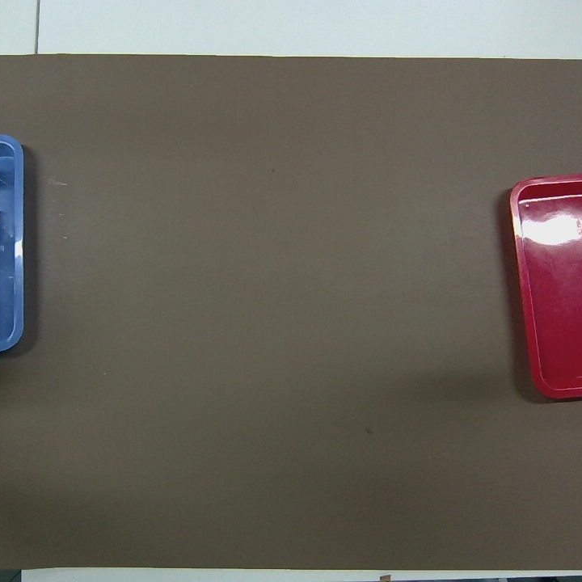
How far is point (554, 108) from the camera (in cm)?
88.5
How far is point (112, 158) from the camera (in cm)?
88.2
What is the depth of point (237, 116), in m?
0.886
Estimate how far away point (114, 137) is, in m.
0.885
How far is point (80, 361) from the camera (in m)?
0.847
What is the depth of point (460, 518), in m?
0.819
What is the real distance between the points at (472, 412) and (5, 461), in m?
0.700
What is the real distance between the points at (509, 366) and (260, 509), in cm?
43.3
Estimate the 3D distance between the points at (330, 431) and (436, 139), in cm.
48.8
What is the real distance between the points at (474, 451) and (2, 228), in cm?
79.9
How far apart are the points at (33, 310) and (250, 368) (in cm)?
34.4
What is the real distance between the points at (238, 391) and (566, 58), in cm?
74.8
